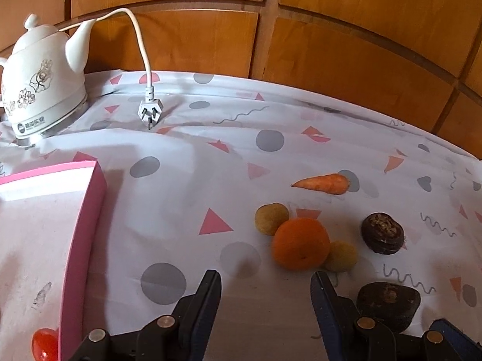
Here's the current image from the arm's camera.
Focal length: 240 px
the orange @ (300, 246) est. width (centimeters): 4
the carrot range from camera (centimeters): 23
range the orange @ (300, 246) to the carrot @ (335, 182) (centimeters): 10
